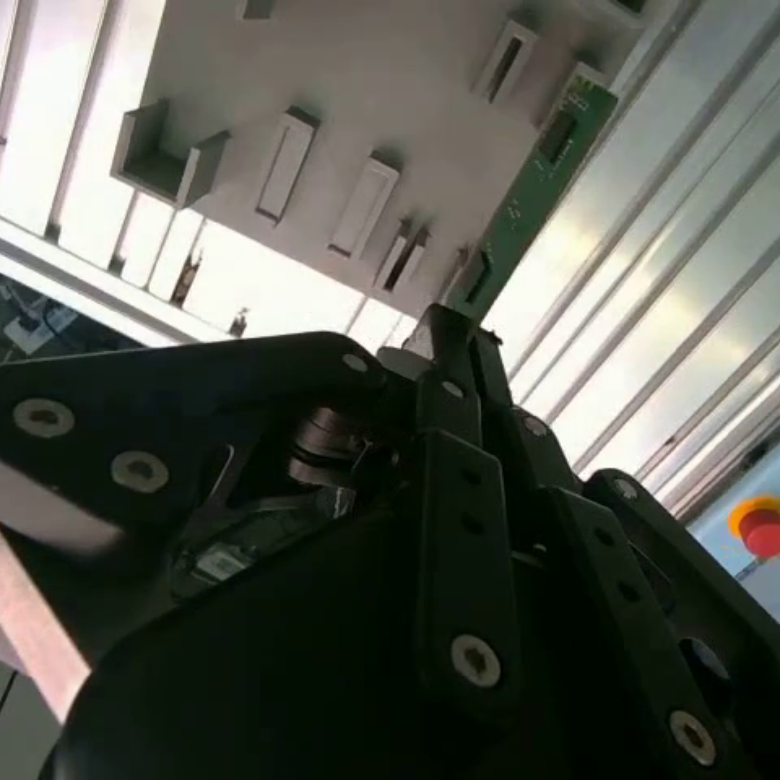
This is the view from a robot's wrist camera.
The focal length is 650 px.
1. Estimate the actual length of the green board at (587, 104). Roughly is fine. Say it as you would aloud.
six centimetres
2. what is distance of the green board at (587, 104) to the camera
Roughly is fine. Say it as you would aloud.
sixteen centimetres
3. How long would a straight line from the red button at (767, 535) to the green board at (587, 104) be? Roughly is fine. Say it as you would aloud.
thirty-two centimetres
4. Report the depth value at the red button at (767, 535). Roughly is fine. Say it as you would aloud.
thirty-eight centimetres
